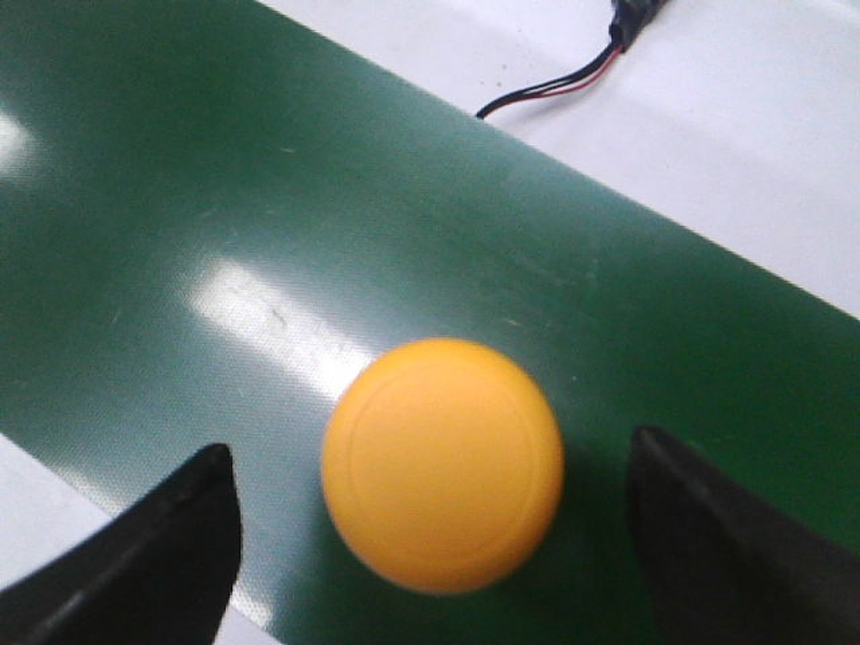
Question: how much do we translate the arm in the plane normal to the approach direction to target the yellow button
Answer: right: 0 mm, up: 8 mm

